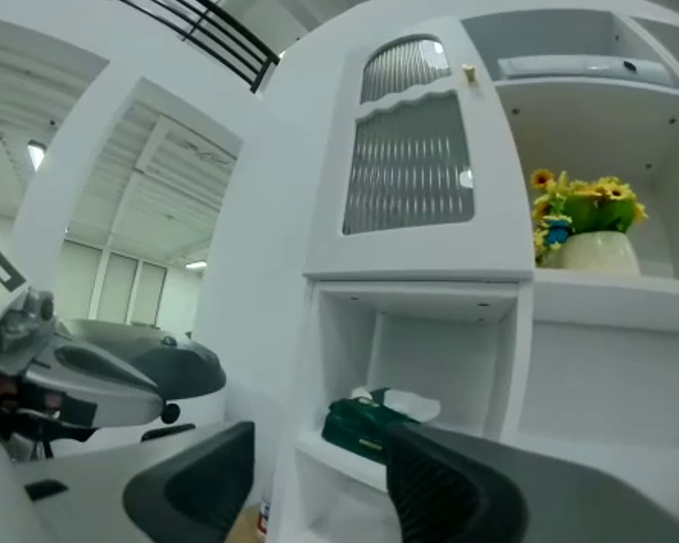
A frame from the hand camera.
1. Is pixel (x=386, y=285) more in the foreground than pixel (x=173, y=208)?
Yes.
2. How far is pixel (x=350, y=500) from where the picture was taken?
Approx. 376 millimeters.
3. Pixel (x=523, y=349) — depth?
Approx. 192 millimeters.
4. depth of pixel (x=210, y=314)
Approx. 1003 millimeters.
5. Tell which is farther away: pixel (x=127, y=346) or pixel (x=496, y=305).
Pixel (x=127, y=346).
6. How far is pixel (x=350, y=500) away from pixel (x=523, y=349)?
Approx. 504 millimeters.
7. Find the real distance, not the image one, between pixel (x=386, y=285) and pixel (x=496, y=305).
Approx. 139 millimeters.
